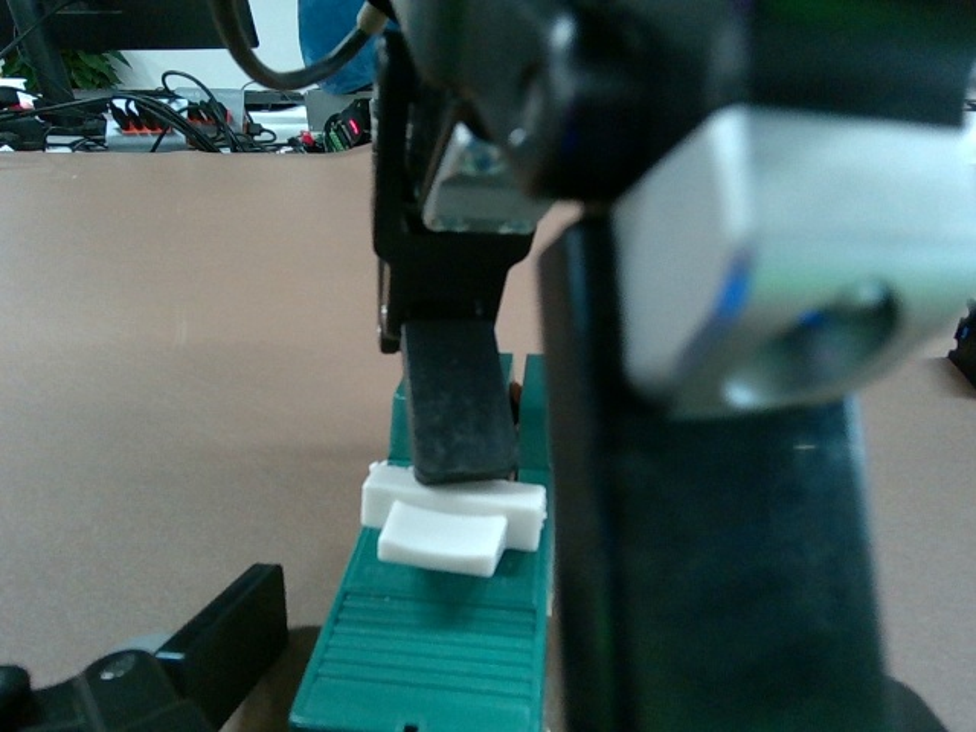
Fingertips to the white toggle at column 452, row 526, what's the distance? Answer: roughly 5.6 cm
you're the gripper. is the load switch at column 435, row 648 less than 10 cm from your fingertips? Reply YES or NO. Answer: YES
